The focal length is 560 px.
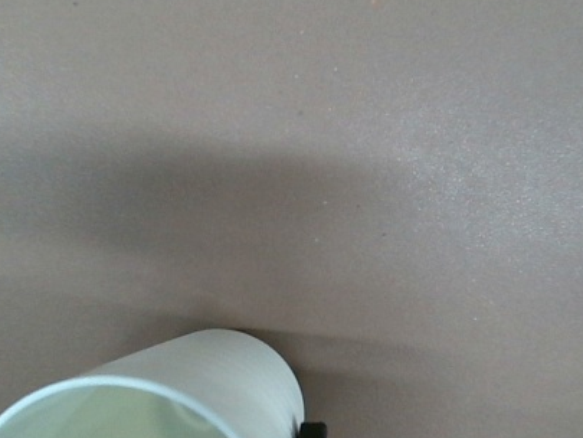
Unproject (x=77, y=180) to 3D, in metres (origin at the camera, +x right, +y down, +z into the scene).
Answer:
(-0.073, -0.013, 0.196)

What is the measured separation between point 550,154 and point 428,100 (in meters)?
0.045

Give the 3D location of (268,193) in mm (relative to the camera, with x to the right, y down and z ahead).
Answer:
(-8, -8, 190)

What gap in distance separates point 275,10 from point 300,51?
0.050ft

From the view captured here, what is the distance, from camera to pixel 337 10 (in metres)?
0.186

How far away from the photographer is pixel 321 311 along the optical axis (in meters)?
0.191

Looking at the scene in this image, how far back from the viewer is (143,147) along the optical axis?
0.634 ft

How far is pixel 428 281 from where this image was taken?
187mm

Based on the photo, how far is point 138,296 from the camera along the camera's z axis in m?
0.196

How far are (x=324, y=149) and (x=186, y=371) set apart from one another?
91mm

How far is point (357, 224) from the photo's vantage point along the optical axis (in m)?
0.188

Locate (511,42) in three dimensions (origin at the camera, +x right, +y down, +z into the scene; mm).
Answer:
(73, -58, 181)

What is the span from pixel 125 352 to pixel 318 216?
0.272 ft

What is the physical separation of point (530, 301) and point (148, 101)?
0.479 ft

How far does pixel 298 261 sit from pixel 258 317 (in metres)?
0.024

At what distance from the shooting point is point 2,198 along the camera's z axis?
19.8 cm

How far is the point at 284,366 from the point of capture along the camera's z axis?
7.34 inches

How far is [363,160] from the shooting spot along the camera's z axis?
7.37 inches
